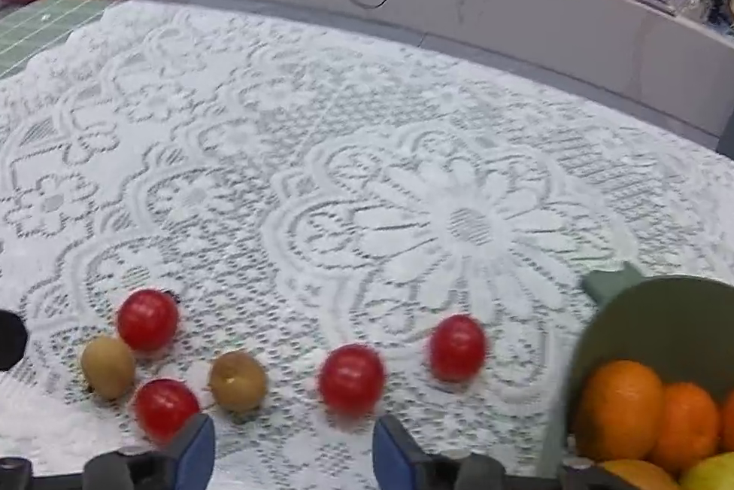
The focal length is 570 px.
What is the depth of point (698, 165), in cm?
44.5
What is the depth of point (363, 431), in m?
0.253
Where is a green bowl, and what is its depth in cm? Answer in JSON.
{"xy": [702, 332], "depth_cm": 22.0}
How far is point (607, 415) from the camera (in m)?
0.203
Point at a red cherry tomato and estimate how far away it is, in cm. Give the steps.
Position in the image: (351, 376)
Opposite edges: (343, 413), (360, 345)
Span in pixels = √((360 − 343)² + (413 − 345)²) = 70 px
Actual span ≈ 3.2 cm
Depth = focal length × actual span / span in pixels = 570 × 3.2 / 70 = 26.1 cm
